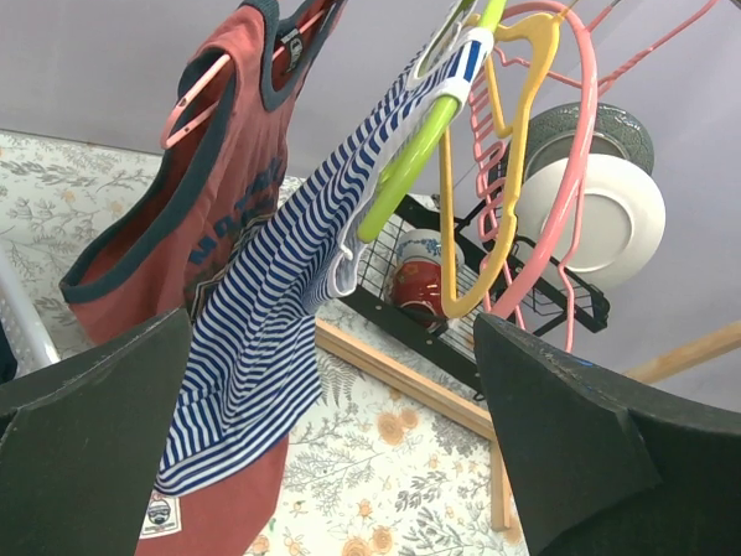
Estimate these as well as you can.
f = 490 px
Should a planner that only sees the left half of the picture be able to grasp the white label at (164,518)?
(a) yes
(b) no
(a) yes
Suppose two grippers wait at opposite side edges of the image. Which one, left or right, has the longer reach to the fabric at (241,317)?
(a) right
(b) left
(a) right
